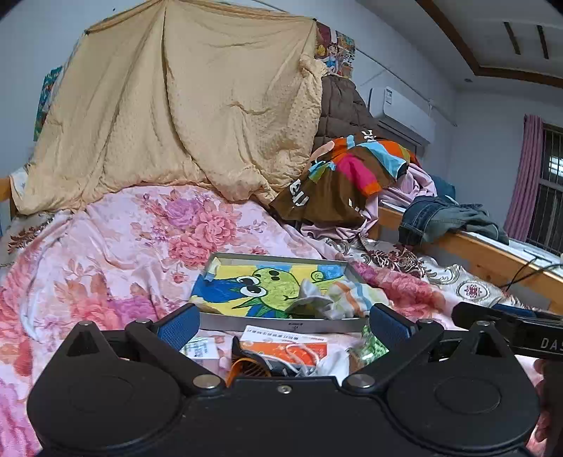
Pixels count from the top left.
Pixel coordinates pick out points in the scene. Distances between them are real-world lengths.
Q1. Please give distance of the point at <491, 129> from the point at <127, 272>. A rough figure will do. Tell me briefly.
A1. I get 136 inches.

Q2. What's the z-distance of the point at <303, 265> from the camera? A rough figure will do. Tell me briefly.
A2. The camera is 27 inches from the point at <303, 265>.

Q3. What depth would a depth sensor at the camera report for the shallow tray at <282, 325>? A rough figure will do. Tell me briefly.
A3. I'd estimate 17 inches.

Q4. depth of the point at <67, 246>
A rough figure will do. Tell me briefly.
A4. Approximately 14 inches.

